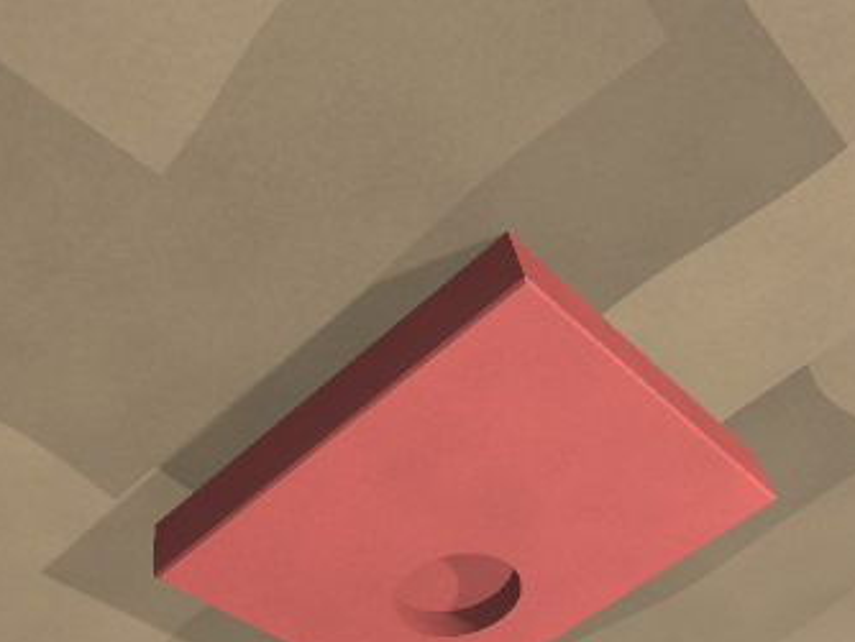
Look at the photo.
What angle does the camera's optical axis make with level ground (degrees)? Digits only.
51

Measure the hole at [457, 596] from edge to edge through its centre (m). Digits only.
0.02

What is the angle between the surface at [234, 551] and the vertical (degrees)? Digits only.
90

